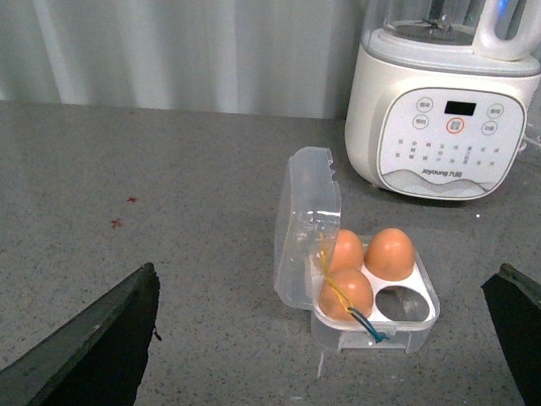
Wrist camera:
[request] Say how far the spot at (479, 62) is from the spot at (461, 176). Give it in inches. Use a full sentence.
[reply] The segment joining the spot at (479, 62) and the spot at (461, 176) has a length of 4.9 in.
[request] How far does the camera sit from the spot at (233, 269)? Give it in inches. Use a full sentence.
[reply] From the lens, the spot at (233, 269) is about 15.3 in away.
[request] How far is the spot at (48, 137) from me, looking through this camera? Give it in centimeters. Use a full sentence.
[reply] From where the picture was taken, the spot at (48, 137) is about 63.0 cm away.
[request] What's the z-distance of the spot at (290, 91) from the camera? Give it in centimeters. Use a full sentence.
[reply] The spot at (290, 91) sits 70.6 cm from the camera.
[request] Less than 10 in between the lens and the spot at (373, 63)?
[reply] no
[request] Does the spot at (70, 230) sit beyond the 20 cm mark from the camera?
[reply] yes
